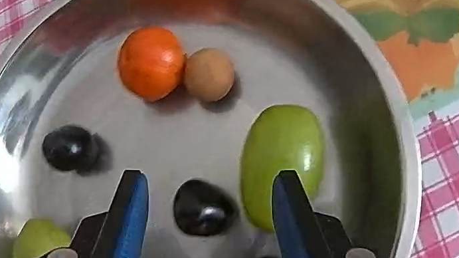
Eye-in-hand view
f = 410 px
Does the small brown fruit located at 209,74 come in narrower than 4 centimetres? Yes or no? yes
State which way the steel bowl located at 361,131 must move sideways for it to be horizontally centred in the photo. left
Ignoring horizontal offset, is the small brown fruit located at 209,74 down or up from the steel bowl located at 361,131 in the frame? up
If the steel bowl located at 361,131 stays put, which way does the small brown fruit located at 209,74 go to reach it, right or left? right
